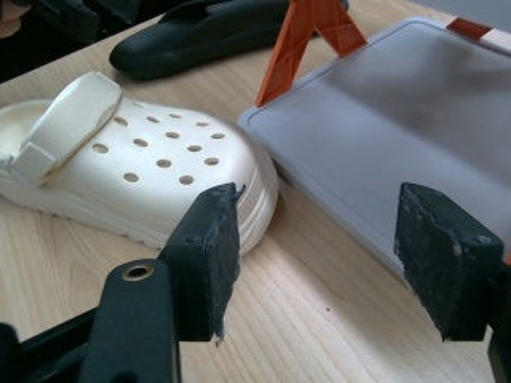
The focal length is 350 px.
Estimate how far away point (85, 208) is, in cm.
25.2
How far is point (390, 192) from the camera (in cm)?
25.2
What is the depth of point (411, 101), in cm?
31.3
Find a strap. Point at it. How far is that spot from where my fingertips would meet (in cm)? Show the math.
Where the fingertips would meet: at (317, 211), depth ~ 11.2 cm
Strap: at (80, 110), depth ~ 20.7 cm
Ahead = object depth - fingertip depth = 20.7 - 11.2 = 9.5 cm
Right of the fingertips ~ -13.5 cm
Down from the fingertips ~ -5.5 cm
Straight-line distance = sqrt(ahead**2 + right**2 + down**2) = sqrt(9.5**2 + (-13.5)**2 + (-5.5)**2) = 17.4 cm
